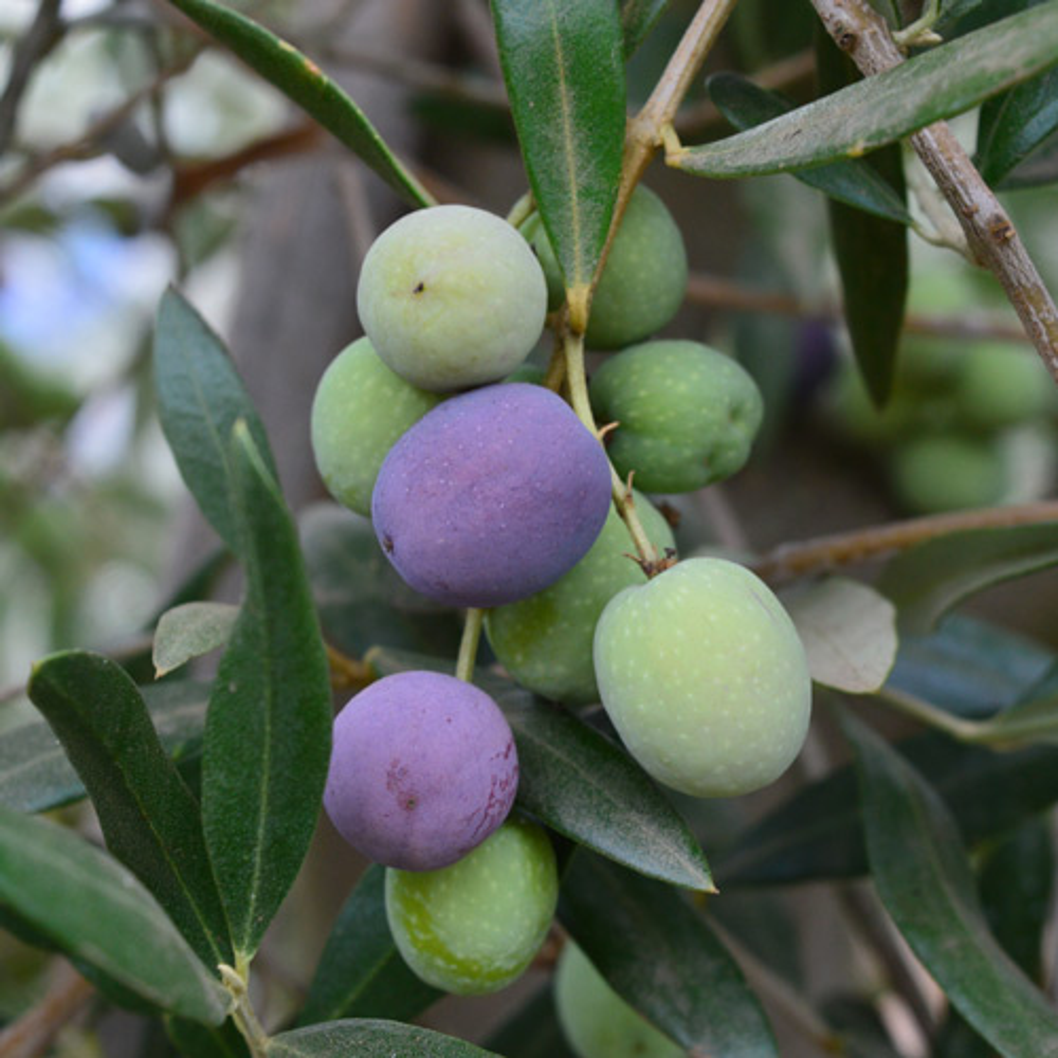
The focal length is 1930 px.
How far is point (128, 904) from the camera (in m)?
0.152
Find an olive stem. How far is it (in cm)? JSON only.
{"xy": [614, 477], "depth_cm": 19.0}
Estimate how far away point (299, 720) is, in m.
0.176
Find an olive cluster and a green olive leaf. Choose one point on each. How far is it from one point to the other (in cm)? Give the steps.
Olive cluster: pixel (536, 563), depth ~ 18.1 cm
Green olive leaf: pixel (263, 712), depth ~ 17.7 cm
Offset across the image ~ 2.8 cm
Depth offset = 18.1 - 17.7 = 0.4 cm
Total distance = sqrt(offset across the image**2 + depth offset**2) = sqrt(2.8**2 + 0.4**2) = 2.8 cm
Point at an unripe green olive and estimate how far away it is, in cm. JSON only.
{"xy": [705, 678], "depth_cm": 17.7}
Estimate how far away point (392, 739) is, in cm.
18.1
